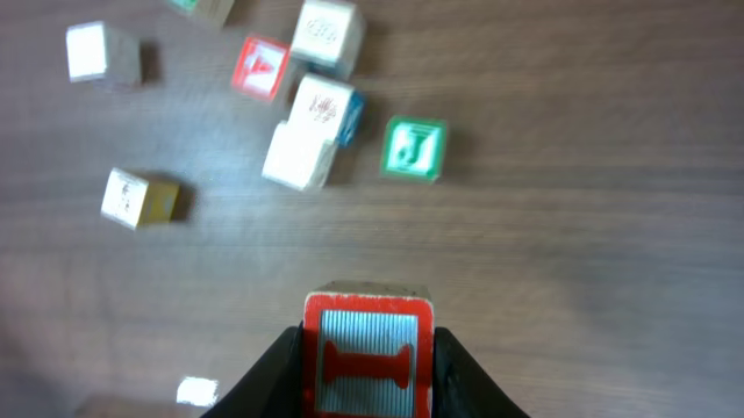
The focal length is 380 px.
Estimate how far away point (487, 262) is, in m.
0.23
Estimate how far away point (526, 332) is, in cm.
22.4
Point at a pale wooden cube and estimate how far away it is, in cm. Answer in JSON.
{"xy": [105, 62], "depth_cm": 24.6}
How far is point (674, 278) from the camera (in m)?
0.21
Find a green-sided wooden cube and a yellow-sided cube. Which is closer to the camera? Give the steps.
Green-sided wooden cube: pixel (414, 135), depth ≈ 20.2 cm
Yellow-sided cube: pixel (141, 196), depth ≈ 24.2 cm
Depths: 20.2 < 24.2
Closer to the camera: green-sided wooden cube
